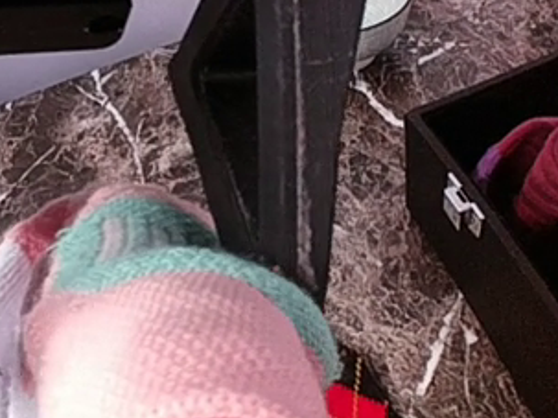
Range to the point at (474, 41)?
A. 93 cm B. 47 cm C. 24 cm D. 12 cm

B

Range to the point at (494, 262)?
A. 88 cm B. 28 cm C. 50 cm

B

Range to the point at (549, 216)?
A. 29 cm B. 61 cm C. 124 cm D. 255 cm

A

